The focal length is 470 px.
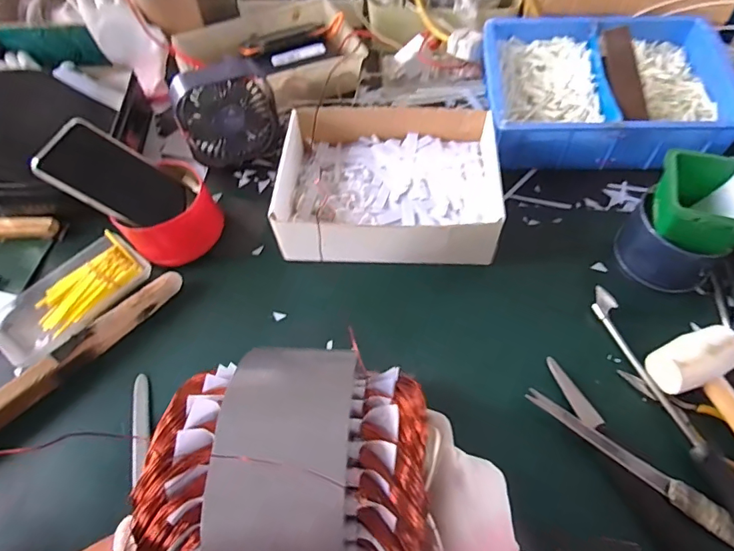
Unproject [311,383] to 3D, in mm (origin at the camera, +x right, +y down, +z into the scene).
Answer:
(-34, 68, 302)

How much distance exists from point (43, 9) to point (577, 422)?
93.1 centimetres

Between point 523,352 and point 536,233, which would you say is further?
point 536,233

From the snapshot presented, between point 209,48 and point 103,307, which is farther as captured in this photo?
point 209,48

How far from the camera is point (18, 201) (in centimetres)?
58.0

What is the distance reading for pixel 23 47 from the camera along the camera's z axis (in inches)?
28.93

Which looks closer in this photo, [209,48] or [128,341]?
[128,341]

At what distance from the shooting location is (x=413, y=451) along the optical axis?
0.879 feet

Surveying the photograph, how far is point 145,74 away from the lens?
694 millimetres

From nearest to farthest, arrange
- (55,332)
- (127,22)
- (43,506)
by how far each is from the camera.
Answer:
(43,506), (55,332), (127,22)

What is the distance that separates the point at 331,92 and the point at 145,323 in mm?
399

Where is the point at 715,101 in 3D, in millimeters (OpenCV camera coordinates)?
(435, -217, 566)

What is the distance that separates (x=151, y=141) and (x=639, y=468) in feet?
2.308

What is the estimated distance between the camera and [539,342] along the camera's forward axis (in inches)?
18.68

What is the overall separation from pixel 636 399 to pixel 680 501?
90 mm

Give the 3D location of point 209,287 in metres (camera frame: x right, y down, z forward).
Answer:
(-0.178, 0.013, 0.548)

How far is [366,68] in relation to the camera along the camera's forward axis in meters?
0.737

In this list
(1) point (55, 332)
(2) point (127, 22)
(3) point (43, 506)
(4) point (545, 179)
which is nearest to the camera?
(3) point (43, 506)

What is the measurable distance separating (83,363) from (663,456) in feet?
1.835

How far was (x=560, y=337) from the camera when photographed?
47.5cm

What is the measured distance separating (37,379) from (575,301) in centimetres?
54.0

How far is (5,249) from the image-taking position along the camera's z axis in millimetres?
583

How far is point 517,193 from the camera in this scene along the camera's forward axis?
1.940 feet
